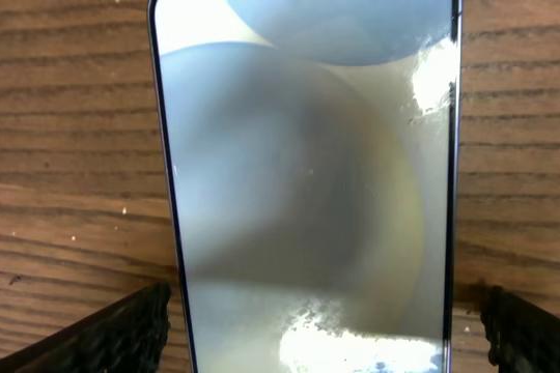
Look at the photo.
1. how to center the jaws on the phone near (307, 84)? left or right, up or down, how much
5 mm left, then 58 mm up
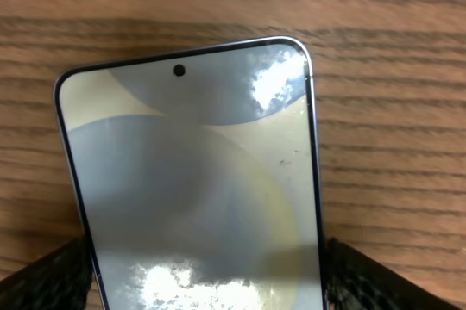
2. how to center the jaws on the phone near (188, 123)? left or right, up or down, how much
6 mm left, then 42 mm up
